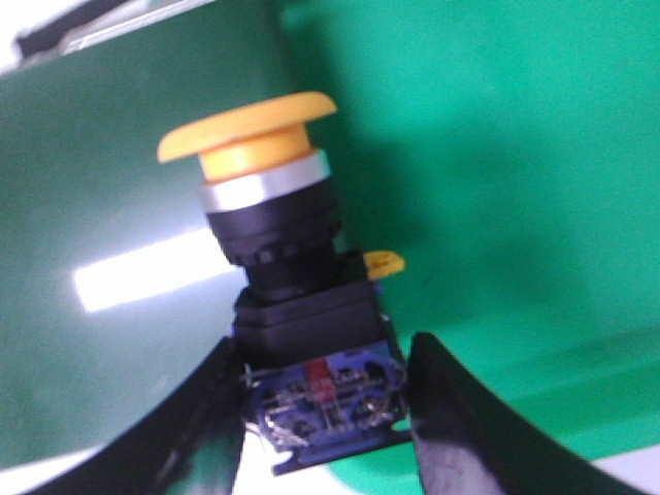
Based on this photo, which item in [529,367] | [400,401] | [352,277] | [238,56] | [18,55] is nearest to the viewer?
[400,401]

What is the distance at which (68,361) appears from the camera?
0.198m

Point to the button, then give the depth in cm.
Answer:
(271,206), 9.7 cm

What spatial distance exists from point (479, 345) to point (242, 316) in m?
0.171

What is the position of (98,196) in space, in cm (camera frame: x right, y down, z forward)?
(-8.6, -1.5, 19.3)

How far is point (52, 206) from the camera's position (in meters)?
0.195

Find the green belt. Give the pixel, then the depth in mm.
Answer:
(494,155), 241 mm

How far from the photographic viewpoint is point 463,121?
242 millimetres

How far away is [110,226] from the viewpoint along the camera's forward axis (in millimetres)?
193

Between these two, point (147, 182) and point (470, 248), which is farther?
point (470, 248)

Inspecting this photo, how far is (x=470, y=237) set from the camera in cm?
24.4

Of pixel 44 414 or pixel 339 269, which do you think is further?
pixel 44 414

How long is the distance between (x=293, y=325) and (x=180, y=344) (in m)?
0.107

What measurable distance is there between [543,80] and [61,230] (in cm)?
21.9

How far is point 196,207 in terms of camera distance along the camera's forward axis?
0.191 metres

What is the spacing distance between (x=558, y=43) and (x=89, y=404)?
254 millimetres

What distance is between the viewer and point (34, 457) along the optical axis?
0.655 ft

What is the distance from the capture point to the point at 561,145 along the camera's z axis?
0.783 feet

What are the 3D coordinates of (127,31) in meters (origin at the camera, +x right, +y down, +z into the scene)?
(-0.074, -0.076, 0.190)
